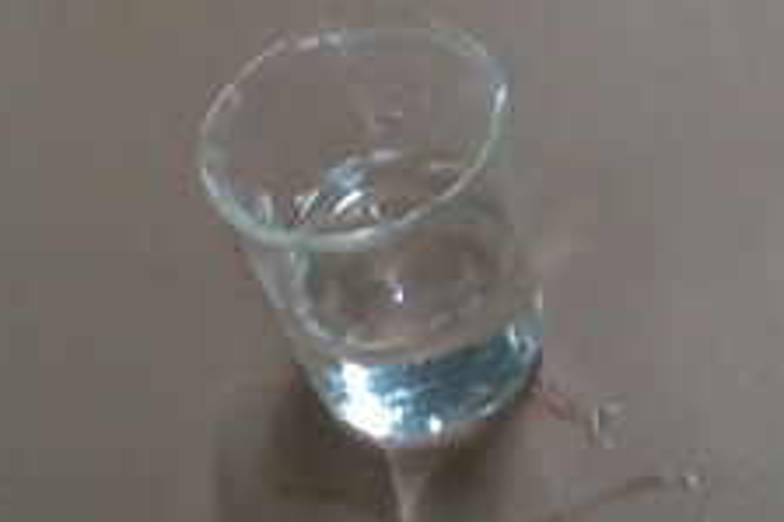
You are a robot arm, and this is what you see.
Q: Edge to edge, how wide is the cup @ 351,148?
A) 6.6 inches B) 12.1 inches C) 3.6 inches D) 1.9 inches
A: D
